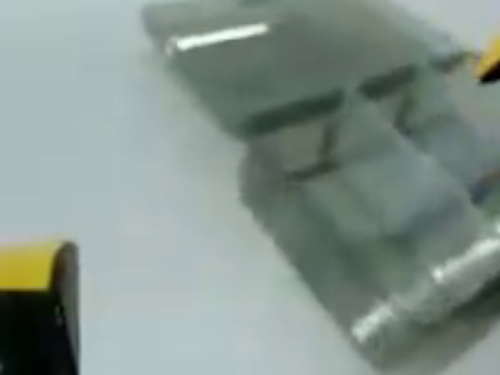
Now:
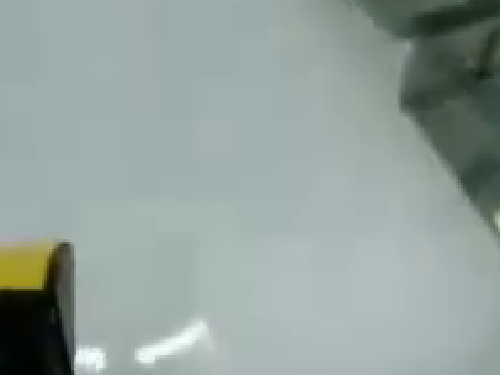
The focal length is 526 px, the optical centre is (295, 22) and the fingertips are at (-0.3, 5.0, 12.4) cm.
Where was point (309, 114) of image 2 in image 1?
[156, 213]
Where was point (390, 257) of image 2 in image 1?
[240, 349]
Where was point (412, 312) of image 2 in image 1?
out of view
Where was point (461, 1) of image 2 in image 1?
[291, 100]
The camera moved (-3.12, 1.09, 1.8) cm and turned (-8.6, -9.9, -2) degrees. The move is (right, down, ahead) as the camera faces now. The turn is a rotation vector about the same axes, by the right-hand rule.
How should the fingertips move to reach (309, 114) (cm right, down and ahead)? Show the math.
Match in image 1: (156, 213)
Lens distortion: too large to triangulate
Estimated depth: about 22.3 cm
Right of the camera = (x - centre x) * depth / focal length = (309 - 295) * 22.3 / 526 = 0.6 cm
Down from the camera = (y - centre y) * depth / focal length = (114 - 22) * 22.3 / 526 = 3.9 cm
Offset = (right, down, depth) - fingertips = (0.6, 3.9, 22.3) - (-0.3, 5.0, 12.4) = (0.9, -1.1, 9.9) cm
Would closing now pinch that exact spot? no
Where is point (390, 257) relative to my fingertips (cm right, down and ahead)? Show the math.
Match in image 1: (240, 349)
Lens distortion: too large to triangulate
Estimated depth: about 17.6 cm
Right of the camera: about 3.5 cm
Down from the camera: about 8.6 cm
Offset = (right, down, depth) - fingertips = (3.5, 8.6, 17.6) - (-0.3, 5.0, 12.4) = (3.8, 3.6, 5.2) cm
Would closing now pinch that exact spot? no
